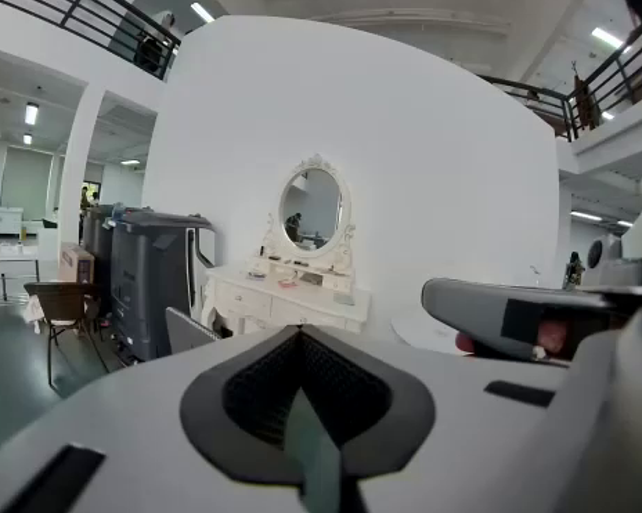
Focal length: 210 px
| pixel <318, 151> distance from lens (centimetres) | 133 |
| range pixel <443, 172> to pixel <357, 127> (centimetres) | 63 |
| greater camera distance (pixel <163, 199>, pixel <443, 172>) | pixel <163, 199> |
| pixel <148, 118> distance from lens (centimetres) | 189 |
| line length pixel <234, 203> to pixel <148, 118> (centimetres) | 219 |
| depth to pixel <193, 244> (centimetres) | 124 |
| larger camera distance pixel <357, 127> or pixel <234, 203> | pixel <234, 203> |
